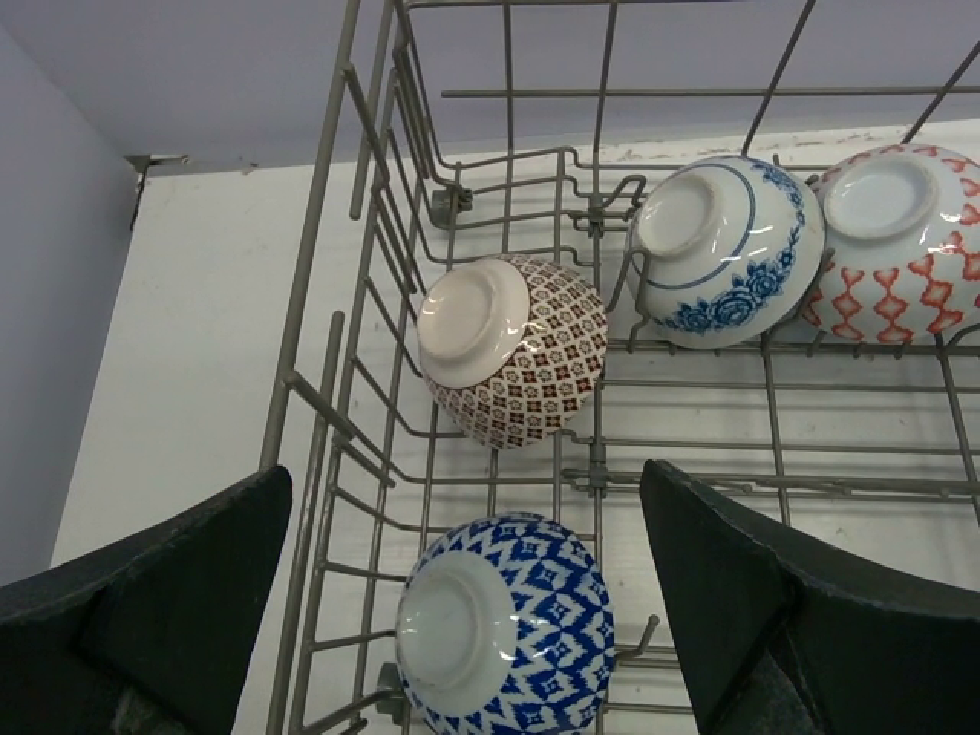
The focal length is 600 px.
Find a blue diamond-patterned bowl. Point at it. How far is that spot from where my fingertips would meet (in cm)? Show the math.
Where the fingertips would meet: at (467, 471), depth: about 14.8 cm
Blue diamond-patterned bowl: at (506, 613), depth: about 23.9 cm
Ahead = object depth - fingertip depth = 23.9 - 14.8 = 9.1 cm
Right of the fingertips: about 1.0 cm
Down from the fingertips: about 7.2 cm
Straight-line distance = sqrt(ahead^2 + right^2 + down^2) = sqrt(9.1^2 + 1.0^2 + 7.2^2) = 11.6 cm
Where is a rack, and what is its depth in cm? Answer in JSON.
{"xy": [545, 195], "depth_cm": 44.2}
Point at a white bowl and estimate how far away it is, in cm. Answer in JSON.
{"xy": [907, 236], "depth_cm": 27.4}
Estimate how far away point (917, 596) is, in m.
0.07
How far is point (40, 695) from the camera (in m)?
0.07
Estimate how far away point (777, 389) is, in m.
0.37
